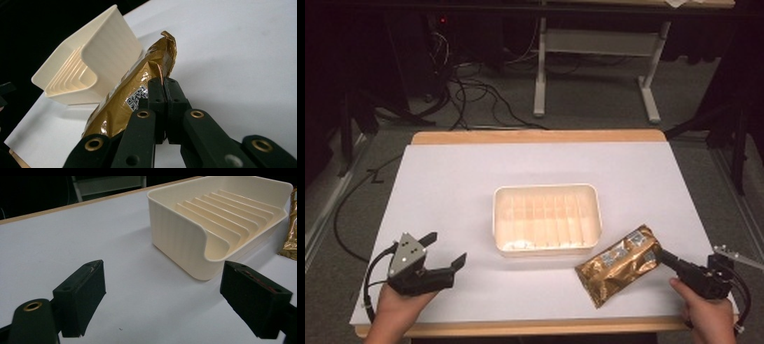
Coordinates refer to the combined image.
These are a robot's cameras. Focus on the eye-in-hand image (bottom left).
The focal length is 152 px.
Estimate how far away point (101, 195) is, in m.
1.571
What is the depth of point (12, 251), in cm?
26.5
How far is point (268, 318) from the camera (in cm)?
6.4
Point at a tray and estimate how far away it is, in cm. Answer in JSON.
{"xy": [196, 235], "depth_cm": 17.2}
